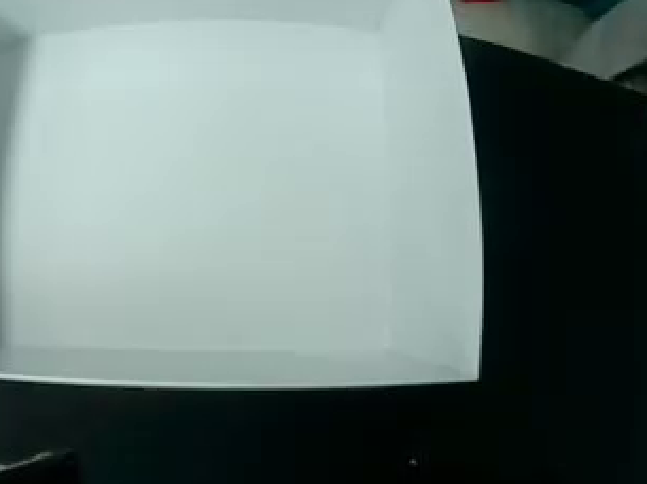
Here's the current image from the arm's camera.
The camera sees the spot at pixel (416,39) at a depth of 0.30 meters.
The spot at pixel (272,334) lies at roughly 0.34 meters from the camera.
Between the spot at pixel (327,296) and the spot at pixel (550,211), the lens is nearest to the spot at pixel (327,296).
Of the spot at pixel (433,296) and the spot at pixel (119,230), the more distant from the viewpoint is the spot at pixel (119,230).
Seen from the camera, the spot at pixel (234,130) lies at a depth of 0.35 meters.
